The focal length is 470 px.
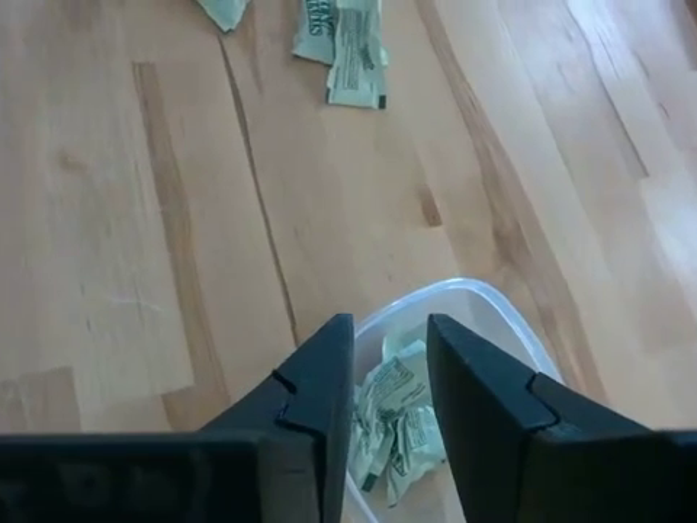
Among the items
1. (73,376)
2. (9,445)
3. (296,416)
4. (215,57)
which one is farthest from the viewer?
(215,57)

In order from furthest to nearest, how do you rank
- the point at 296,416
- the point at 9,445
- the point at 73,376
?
1. the point at 73,376
2. the point at 296,416
3. the point at 9,445

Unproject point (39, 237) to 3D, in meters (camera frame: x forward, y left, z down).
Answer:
(0.196, 0.128, -0.010)

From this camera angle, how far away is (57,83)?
0.22m

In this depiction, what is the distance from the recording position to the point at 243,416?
0.06 m

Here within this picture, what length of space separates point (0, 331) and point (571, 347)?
10.01 inches

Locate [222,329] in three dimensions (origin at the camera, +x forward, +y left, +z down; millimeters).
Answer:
(202, 53, 29)

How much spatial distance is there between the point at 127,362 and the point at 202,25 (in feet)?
0.56

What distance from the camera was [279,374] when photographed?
75 millimetres

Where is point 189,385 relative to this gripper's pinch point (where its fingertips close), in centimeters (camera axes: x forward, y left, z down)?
(8.4, 7.7, 3.3)

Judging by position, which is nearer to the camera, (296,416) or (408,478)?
(296,416)

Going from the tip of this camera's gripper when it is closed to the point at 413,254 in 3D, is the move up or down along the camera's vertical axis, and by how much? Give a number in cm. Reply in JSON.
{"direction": "up", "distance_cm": 2.1}

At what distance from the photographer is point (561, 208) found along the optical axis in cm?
26.1

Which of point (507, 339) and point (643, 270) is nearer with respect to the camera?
point (507, 339)

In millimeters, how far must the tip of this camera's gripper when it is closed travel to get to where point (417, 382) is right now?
98

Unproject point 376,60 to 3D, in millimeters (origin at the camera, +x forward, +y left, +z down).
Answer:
(255, -15, -109)

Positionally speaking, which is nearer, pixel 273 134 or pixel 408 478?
pixel 408 478

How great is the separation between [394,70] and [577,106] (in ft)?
0.38

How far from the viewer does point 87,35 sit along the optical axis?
0.741ft

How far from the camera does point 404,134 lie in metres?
0.25

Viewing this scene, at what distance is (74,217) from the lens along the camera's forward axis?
7.93 inches

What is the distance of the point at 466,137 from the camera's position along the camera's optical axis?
26.0 centimetres

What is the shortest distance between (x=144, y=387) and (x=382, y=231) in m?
0.12

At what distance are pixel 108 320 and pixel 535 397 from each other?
0.18 m

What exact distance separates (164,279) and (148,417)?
2.21 inches

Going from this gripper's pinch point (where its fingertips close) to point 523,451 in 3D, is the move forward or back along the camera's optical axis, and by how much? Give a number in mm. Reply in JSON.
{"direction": "back", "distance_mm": 46}

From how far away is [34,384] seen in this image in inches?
7.12
